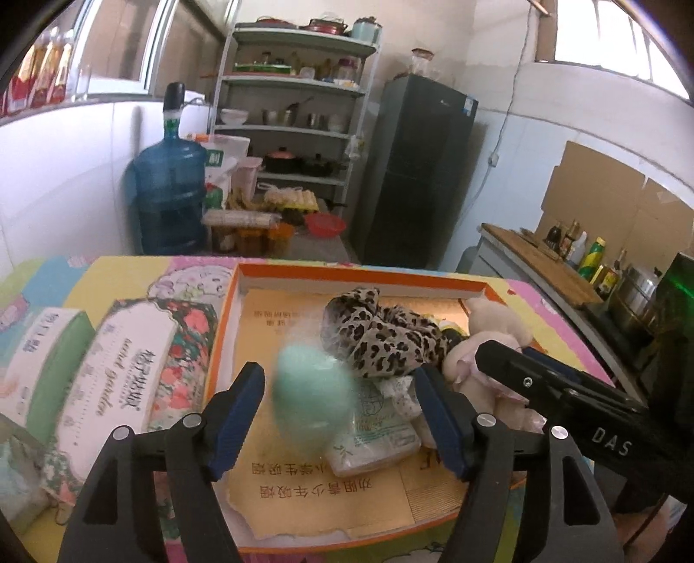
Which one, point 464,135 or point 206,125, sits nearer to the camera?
point 206,125

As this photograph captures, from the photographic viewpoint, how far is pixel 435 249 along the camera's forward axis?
2089 millimetres

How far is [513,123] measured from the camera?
125.1 cm

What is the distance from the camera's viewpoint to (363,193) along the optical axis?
1994 mm

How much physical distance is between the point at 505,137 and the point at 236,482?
210.4 centimetres

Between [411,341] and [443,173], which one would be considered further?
[443,173]

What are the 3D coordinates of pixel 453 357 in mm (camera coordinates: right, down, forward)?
(67, 37, 149)

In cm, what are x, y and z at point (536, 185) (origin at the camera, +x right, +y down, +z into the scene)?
(116.8, -67.2, 119.1)

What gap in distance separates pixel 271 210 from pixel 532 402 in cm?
129.1

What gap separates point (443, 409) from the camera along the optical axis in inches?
3.28

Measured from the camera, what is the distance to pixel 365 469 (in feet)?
0.406

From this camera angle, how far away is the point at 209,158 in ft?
3.122

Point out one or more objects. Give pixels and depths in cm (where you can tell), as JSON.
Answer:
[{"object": "fridge", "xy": [417, 173], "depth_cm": 163.7}, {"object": "pale tissue pack", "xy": [373, 438], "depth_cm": 13.3}, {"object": "orange-rimmed shallow box", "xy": [360, 271], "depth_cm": 27.0}, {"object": "blurred mint-green soft egg", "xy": [312, 399], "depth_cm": 12.8}, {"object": "water jug", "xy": [169, 191]}, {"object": "leopard-print cloth", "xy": [382, 342], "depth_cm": 14.6}]

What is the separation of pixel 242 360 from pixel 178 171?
30.37 inches

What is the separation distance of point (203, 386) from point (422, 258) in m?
2.136

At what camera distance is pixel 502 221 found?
4.934ft

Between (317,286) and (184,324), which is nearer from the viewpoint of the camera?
(184,324)

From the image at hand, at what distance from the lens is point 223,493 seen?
10.4cm
